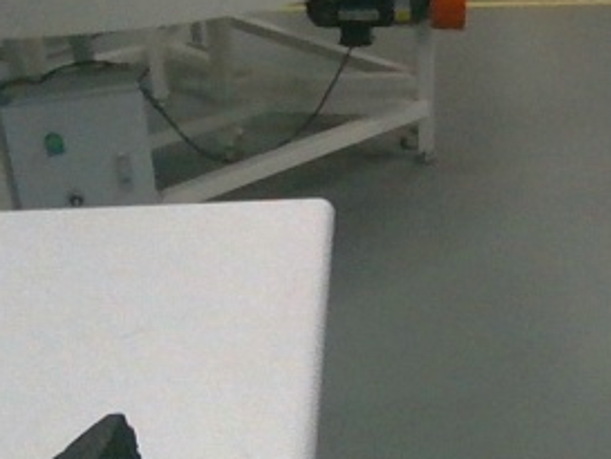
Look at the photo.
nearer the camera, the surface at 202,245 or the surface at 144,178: surface at 202,245
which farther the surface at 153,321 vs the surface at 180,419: surface at 153,321
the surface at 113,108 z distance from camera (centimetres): 175.7
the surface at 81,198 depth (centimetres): 180.8
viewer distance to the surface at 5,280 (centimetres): 63.3
